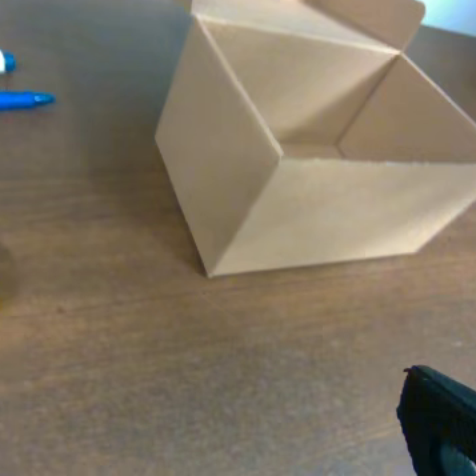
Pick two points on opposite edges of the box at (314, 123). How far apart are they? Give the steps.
Actual span ≈ 22.2 cm
Opposite edges: (156, 141), (457, 108)
Span in pixels = sqrt((457 - 156)^2 + (141 - 108)^2) = 303 px
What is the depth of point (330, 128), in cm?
39.5
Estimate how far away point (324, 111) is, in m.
0.374
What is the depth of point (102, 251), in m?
0.263
